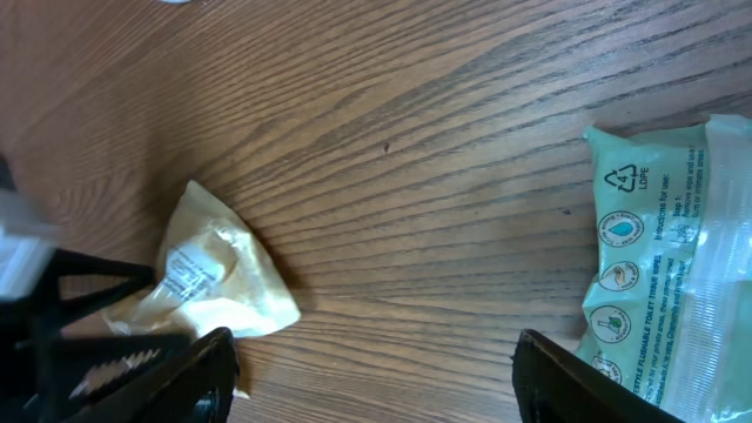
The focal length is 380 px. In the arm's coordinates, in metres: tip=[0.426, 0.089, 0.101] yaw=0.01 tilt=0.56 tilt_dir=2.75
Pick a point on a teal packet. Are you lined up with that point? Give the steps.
Teal packet: pixel (666, 306)
Where the gripper would land: (485, 239)
Gap right in the picture ≈ 0.068 m
Gap up in the picture ≈ -0.002 m
Picture right, in the arm's axes = (cos(yaw), sin(yaw)) = (cos(0.01), sin(0.01)) = (1.000, 0.010)
Picture up, in the arm's axes = (-sin(yaw), cos(yaw)) = (-0.010, 1.000)
Move = gap right × picture right + gap up × picture up = 0.068 × (1.000, 0.010) + (-0.002) × (-0.010, 1.000) = (0.068, -0.001) m
New position = tip + move = (0.426, 0.089) + (0.068, -0.001) = (0.494, 0.088) m
Length of the move = √(0.068² + (-0.001)²) = 0.068 m
Lined up (within 0.02 m)? 0.068 ≥ 0.02, so no
